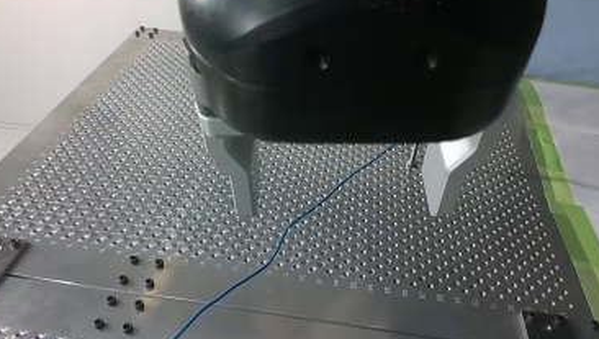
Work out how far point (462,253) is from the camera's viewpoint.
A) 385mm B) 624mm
B) 624mm

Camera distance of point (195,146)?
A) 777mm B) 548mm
A) 777mm

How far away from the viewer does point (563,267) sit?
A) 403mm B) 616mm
B) 616mm

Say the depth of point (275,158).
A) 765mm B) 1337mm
A) 765mm

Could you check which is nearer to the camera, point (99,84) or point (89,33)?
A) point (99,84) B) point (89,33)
A) point (99,84)

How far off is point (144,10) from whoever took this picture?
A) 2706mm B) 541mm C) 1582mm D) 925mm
C) 1582mm

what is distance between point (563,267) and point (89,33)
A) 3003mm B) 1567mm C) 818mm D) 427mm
B) 1567mm

